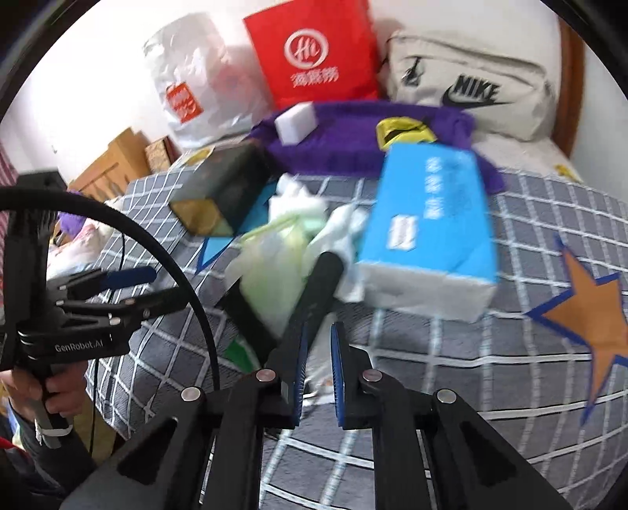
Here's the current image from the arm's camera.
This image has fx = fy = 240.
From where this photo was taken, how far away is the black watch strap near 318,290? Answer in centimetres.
It's 14.3 cm away.

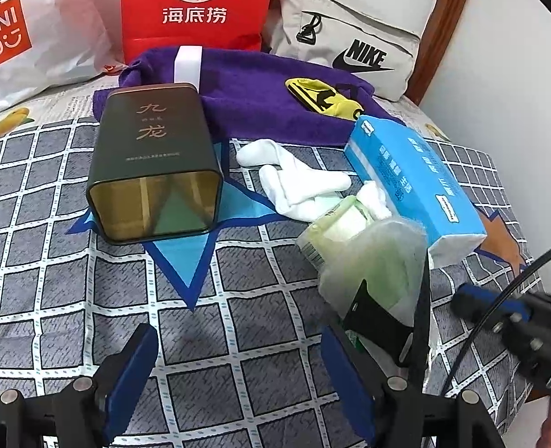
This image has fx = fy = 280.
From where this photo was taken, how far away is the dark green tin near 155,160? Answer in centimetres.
It's 13.9 cm away.

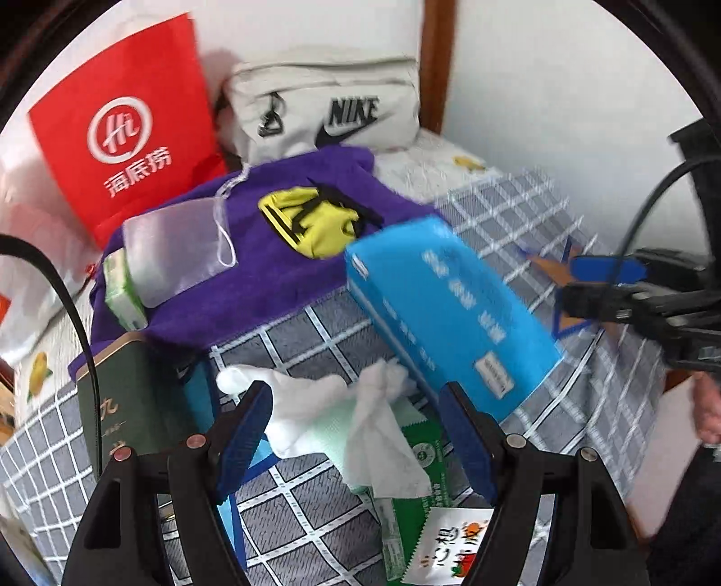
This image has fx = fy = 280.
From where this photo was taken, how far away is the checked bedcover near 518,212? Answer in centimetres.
It's 30.5 cm away.

